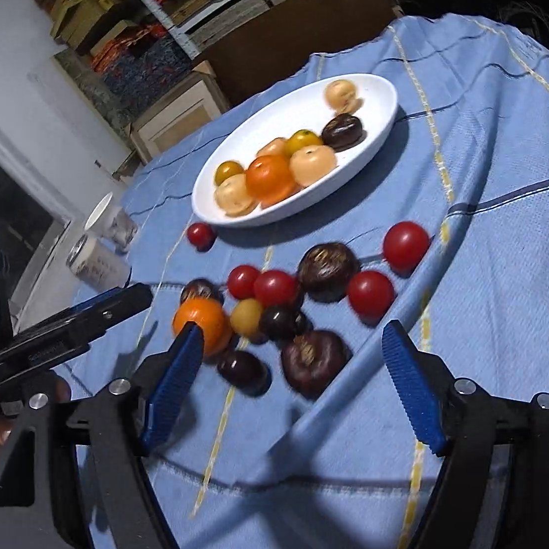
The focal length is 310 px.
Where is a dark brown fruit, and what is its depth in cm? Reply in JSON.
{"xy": [326, 267], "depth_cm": 19.6}
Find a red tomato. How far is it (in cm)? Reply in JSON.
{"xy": [241, 281], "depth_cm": 22.7}
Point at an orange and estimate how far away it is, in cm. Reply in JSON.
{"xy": [205, 312], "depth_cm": 20.9}
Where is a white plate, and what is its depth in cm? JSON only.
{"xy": [299, 110], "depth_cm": 39.6}
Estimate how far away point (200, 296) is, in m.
0.246
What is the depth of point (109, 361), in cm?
30.3
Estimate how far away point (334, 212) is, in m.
0.255
